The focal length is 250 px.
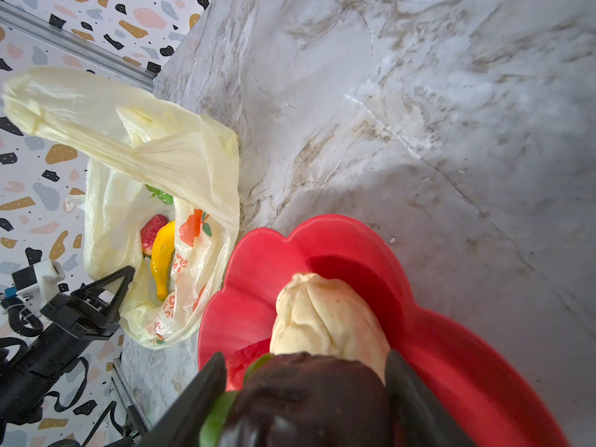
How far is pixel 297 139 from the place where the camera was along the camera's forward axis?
246mm

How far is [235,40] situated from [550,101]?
14.91 inches

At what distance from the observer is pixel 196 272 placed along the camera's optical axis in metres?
0.292

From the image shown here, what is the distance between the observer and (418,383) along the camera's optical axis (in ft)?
0.245

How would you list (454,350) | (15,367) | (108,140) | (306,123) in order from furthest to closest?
(15,367), (306,123), (108,140), (454,350)

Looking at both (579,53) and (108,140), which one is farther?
(108,140)

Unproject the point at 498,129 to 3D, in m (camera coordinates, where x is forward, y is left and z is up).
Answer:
(0.130, -0.107, 0.047)

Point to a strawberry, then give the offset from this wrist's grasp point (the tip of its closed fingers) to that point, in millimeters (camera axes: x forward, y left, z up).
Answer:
(152, 231), offset (345, 253, 38)

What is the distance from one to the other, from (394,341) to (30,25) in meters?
0.900

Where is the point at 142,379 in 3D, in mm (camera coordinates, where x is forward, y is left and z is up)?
(506, 306, -286)

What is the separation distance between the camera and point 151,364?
47.5 cm

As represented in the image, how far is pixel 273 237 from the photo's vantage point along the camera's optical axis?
0.576ft

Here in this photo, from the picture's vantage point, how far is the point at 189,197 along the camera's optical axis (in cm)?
22.9

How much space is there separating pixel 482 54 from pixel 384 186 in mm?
86

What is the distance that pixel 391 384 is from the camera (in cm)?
8.7

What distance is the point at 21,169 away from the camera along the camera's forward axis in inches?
22.73

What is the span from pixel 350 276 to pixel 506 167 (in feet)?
0.325

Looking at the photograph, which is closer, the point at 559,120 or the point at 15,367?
the point at 559,120
